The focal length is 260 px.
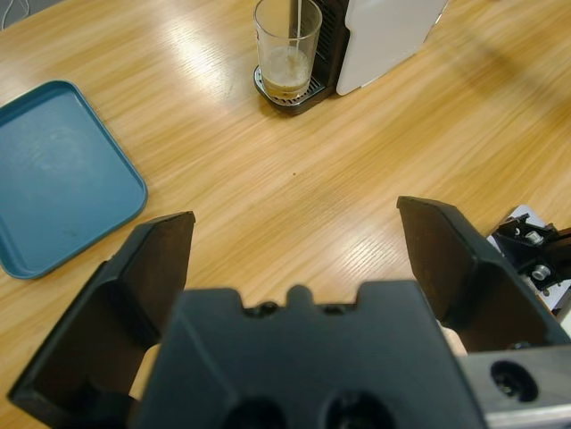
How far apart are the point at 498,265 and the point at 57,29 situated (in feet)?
2.011

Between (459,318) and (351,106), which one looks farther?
(351,106)

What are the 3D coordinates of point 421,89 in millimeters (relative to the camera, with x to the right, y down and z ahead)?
(199, -217, 404)

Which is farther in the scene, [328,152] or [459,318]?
[328,152]

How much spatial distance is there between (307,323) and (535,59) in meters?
0.667

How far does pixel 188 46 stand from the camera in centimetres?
39.3

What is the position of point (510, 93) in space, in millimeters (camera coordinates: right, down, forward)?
(353, -222, 418)

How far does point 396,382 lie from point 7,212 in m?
0.442

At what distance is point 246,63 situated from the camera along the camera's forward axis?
15.46 inches

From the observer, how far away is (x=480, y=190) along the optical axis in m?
0.361

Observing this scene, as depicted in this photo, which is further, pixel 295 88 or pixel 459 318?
pixel 295 88

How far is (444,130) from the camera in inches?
15.16

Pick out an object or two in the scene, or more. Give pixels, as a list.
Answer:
- glass [287,50]

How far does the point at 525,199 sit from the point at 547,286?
135 mm

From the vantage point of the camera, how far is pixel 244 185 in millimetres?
337

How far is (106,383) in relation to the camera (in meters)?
0.070

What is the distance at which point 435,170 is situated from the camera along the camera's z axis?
36.5 cm

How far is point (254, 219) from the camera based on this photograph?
325mm
